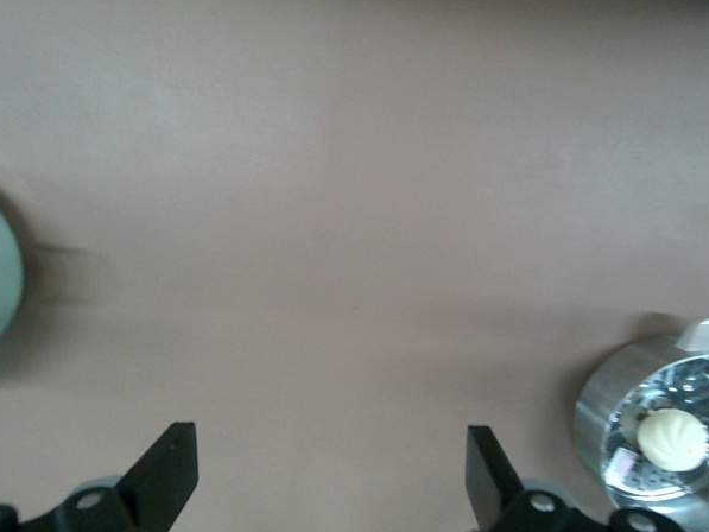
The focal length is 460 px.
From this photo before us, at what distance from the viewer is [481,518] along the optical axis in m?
0.126

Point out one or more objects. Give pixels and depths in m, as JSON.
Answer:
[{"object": "perforated steel basket", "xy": [666, 438], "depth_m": 0.564}]

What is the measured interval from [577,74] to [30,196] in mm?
678

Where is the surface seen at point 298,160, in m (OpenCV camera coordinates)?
(-0.067, -0.127, 0.556)

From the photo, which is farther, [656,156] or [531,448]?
[531,448]

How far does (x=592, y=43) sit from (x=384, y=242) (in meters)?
0.340

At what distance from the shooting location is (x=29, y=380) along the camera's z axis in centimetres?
60.4

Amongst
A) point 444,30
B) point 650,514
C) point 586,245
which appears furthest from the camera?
point 586,245

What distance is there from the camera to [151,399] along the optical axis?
607 millimetres

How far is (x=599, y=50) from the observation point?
1.747 ft

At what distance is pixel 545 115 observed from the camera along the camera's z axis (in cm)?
54.5

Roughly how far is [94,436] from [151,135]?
1.318 feet

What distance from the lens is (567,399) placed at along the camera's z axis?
0.601 metres

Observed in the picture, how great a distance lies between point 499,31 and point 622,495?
625 millimetres

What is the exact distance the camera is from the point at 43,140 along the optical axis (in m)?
0.557

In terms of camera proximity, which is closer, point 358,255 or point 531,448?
point 358,255

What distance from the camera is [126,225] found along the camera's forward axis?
57.1 centimetres

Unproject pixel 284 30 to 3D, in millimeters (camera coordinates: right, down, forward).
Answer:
(-81, -274, 534)
